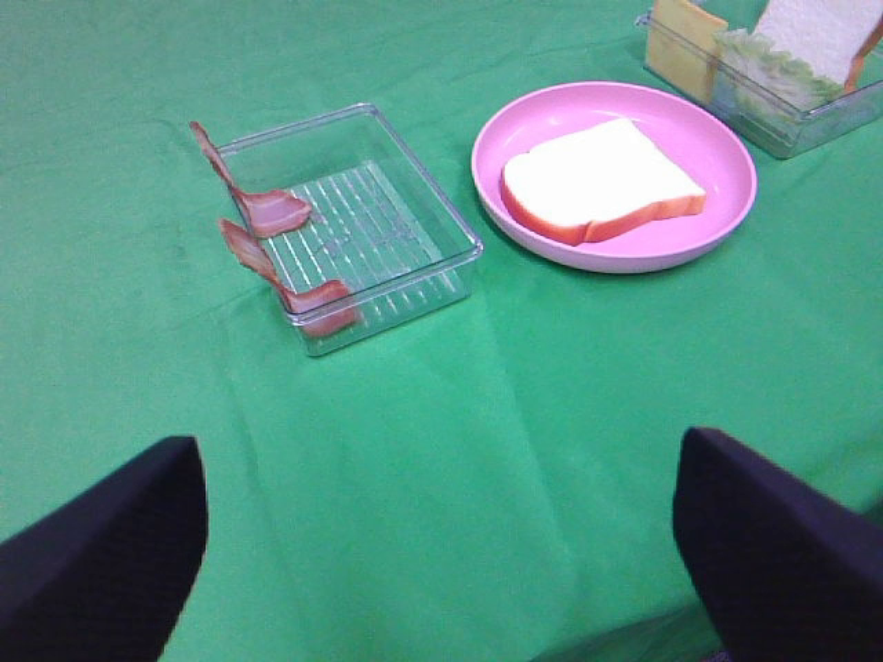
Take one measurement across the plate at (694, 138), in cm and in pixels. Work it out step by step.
Real size ≈ 20.7 cm
Edges: (473, 177), (755, 177)
Size in pixels = 755 - 473 = 282 px
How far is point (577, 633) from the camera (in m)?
0.33
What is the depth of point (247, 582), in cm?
35.1
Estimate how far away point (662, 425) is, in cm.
40.5
